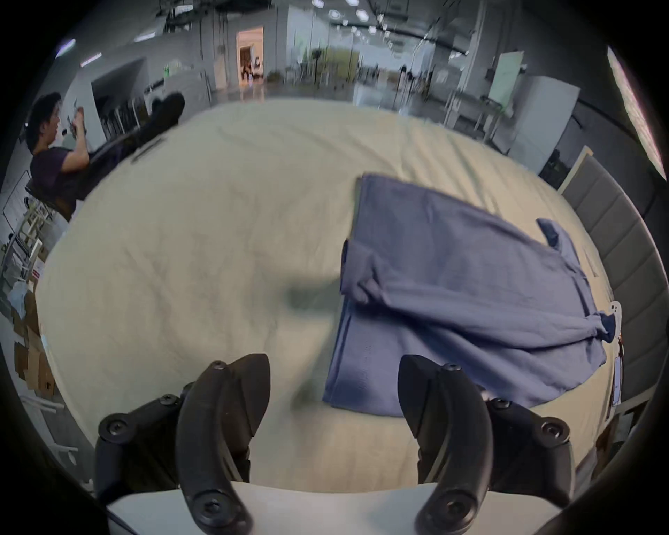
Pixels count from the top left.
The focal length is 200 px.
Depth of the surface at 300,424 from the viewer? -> ~11.9 cm
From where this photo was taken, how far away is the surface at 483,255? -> ~22.1 cm
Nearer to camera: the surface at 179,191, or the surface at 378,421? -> the surface at 378,421
